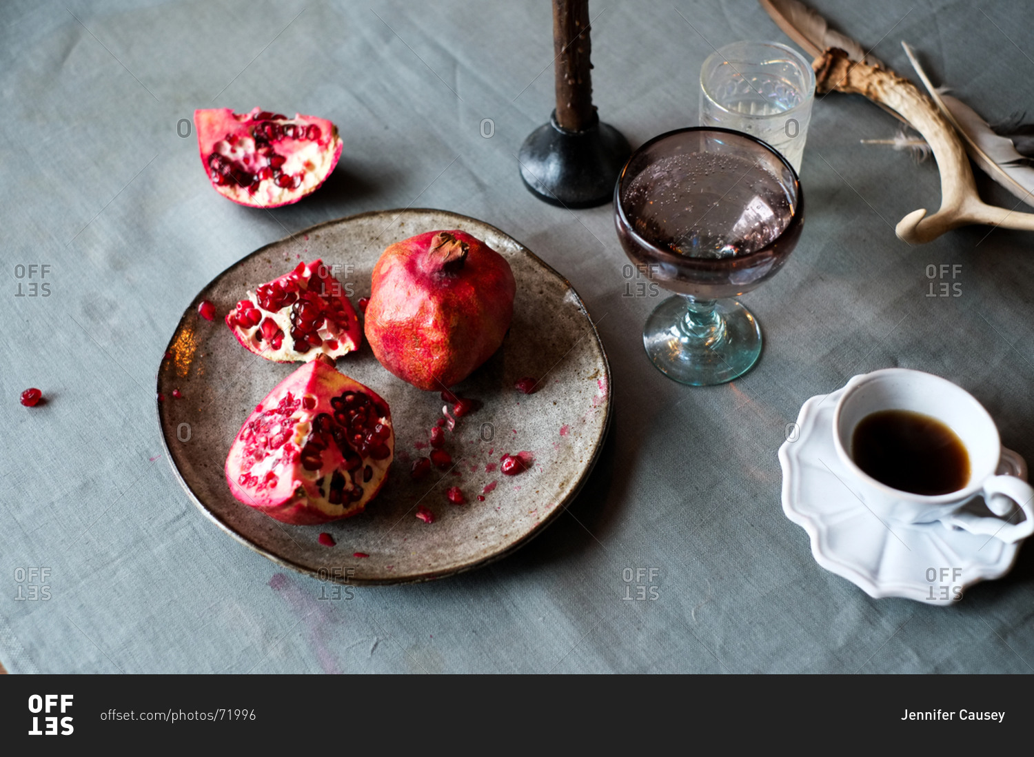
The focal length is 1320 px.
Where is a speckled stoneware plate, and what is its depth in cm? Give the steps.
Pixel: (415, 411)
Edges: (157, 405), (607, 424)
Size in the image = sqrt((607 - 157)**2 + (424 - 405)**2) = 450 px
Real size ~ 26.3 cm
Distance from the camera = focal length * real size / size in the image = 1320 * 26.3 / 450 = 77.1 cm
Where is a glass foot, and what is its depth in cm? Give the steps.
Pixel: (702, 340)
Edges: (643, 336), (760, 345)
Size in the image = sqrt((760 - 643)**2 + (345 - 336)**2) = 117 px
Real size ~ 7.2 cm
Distance from the camera = focal length * real size / size in the image = 1320 * 7.2 / 117 = 81.2 cm
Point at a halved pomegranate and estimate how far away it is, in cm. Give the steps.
Pixel: (312, 447)
Edges: (242, 500), (378, 397)
Size in the image = sqrt((378 - 242)**2 + (500 - 397)**2) = 171 px
Real size ~ 9.4 cm
Distance from the camera = focal length * real size / size in the image = 1320 * 9.4 / 171 = 72.6 cm
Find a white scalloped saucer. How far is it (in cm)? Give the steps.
Pixel: (876, 537)
Edges: (779, 458), (975, 582)
Size in the image = sqrt((975 - 779)**2 + (582 - 458)**2) = 232 px
Real size ~ 12.5 cm
Distance from the camera = focal length * real size / size in the image = 1320 * 12.5 / 232 = 71.1 cm
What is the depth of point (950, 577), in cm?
69.9
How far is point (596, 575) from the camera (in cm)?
73.5
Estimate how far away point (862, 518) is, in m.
0.718
